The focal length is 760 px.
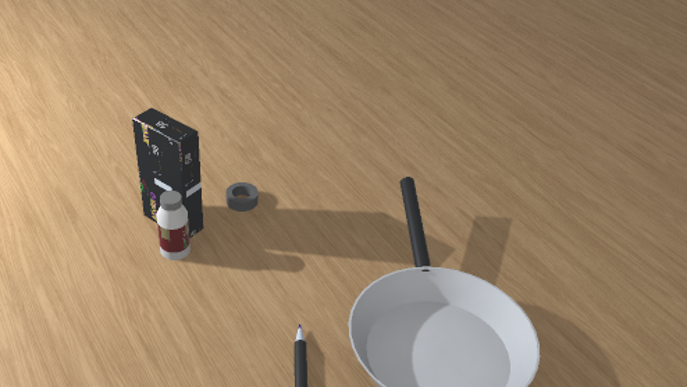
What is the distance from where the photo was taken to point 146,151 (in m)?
1.08

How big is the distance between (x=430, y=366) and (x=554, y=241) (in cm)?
33.7

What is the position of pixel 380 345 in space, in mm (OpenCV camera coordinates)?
(48, 200, 1003)

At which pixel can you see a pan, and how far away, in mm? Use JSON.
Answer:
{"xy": [441, 334], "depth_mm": 1028}

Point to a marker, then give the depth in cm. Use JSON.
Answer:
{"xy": [301, 376], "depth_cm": 93.8}

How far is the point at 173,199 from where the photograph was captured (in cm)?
105.0

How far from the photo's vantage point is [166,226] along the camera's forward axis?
3.476 feet

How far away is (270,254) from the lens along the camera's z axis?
112.7 centimetres

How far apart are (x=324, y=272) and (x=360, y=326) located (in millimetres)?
132

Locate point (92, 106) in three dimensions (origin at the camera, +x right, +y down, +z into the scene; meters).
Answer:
(-0.469, -0.163, 1.397)

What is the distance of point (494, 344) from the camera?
1.02 meters

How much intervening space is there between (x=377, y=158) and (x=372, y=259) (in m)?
0.26

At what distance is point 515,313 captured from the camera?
102.4 centimetres

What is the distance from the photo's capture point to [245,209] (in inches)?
47.07

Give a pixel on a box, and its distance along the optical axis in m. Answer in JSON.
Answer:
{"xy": [168, 164], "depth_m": 1.060}

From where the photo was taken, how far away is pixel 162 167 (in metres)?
1.07
